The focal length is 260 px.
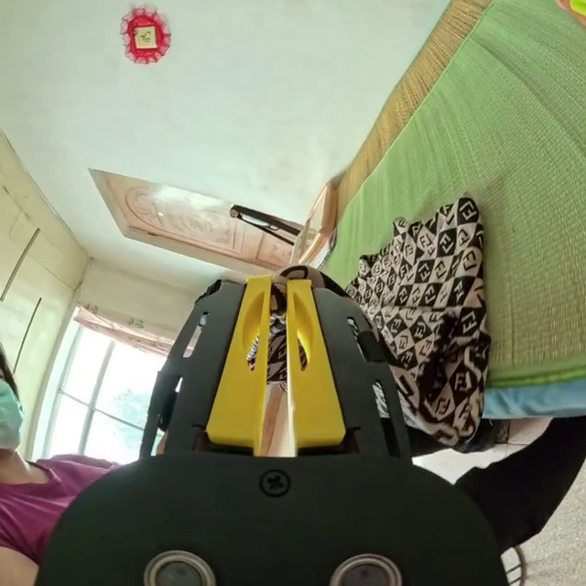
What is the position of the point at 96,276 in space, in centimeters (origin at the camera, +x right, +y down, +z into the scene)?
(-329.2, -26.9, 354.3)

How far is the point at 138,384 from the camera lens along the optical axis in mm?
3652

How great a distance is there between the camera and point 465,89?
0.450 meters

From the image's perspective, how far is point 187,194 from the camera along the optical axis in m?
2.022

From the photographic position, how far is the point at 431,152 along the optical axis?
61.0cm

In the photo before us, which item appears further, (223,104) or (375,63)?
(223,104)

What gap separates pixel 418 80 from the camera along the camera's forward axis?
0.692 meters

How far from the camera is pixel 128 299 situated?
365.7cm

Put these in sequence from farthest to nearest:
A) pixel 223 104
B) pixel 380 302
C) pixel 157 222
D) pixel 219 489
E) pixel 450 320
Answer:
pixel 157 222 → pixel 223 104 → pixel 380 302 → pixel 450 320 → pixel 219 489

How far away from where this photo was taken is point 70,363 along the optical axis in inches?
133.00

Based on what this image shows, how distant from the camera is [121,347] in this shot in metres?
3.689

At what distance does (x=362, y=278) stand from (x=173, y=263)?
9.851 ft

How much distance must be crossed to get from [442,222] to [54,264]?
170.72 inches

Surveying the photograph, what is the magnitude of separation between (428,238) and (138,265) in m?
3.966

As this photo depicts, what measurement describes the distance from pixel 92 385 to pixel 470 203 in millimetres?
5145

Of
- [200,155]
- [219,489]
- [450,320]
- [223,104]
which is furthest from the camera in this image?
[200,155]

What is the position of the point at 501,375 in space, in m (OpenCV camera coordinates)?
(0.294, 0.117, 0.283)

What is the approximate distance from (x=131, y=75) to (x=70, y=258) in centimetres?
333.9

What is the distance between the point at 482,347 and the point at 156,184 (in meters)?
2.418

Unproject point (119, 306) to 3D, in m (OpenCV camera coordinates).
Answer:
(-2.803, 0.230, 3.584)

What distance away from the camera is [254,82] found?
0.991m

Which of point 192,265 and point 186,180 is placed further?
point 192,265

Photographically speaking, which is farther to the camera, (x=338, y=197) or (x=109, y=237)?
(x=109, y=237)
